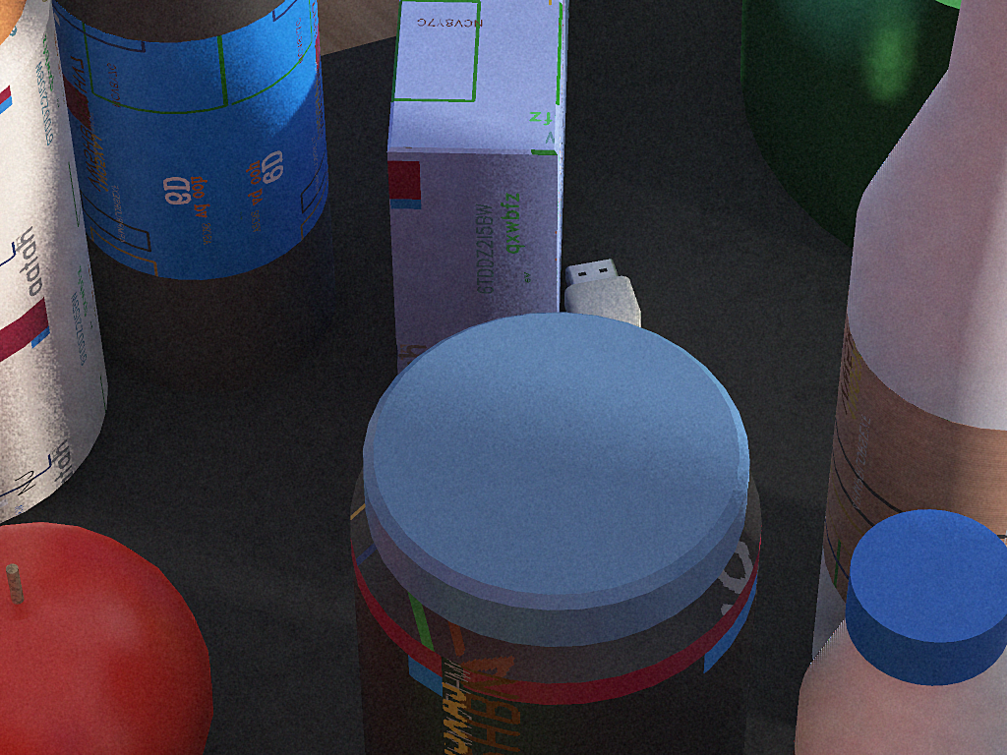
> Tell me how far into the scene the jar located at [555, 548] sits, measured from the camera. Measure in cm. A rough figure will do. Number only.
61
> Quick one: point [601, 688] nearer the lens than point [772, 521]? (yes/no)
Yes.
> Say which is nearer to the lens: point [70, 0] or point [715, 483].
point [715, 483]
